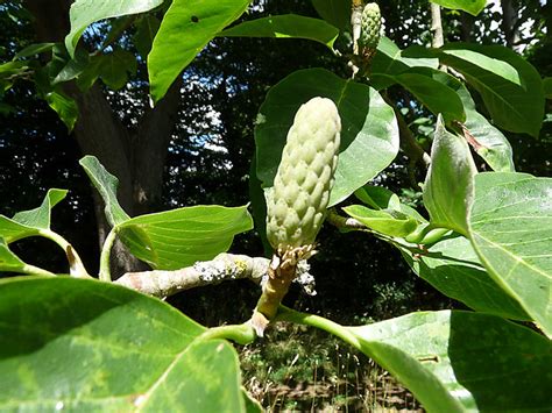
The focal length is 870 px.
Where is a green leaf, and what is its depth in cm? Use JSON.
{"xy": [355, 127], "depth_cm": 57.0}
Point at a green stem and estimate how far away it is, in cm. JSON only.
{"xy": [318, 325], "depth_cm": 43.4}
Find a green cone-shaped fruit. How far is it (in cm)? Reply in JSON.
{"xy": [304, 176], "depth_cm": 41.1}
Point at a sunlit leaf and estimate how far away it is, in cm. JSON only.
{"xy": [285, 29], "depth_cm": 61.7}
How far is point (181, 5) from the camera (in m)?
0.533
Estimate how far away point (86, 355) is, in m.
0.368
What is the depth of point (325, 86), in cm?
59.9
